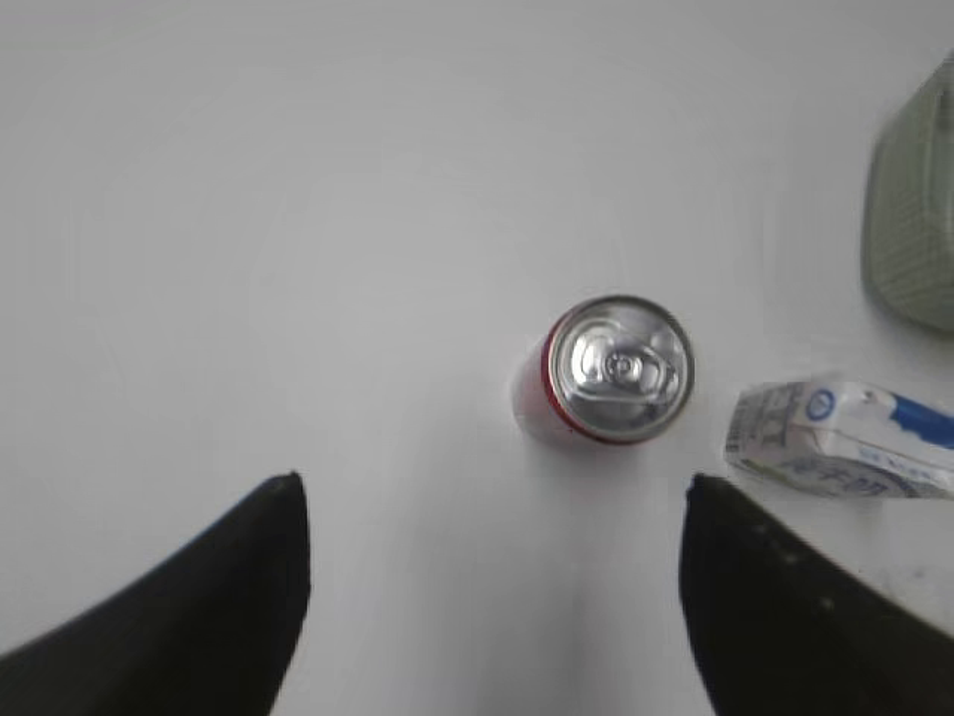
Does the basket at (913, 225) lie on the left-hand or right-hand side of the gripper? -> right
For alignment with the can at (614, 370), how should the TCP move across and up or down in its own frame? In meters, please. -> right: 0.044 m; down: 0.028 m
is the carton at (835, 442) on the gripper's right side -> yes
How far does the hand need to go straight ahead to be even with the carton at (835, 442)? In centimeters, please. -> roughly 15.9 cm
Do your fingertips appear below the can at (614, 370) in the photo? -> yes
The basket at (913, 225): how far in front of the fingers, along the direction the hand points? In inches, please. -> roughly 10.8 in
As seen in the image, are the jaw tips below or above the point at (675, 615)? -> above
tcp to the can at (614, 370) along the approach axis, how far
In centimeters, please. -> roughly 13.6 cm
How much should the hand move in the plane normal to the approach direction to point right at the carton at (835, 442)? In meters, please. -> right: 0.137 m; down: 0.069 m
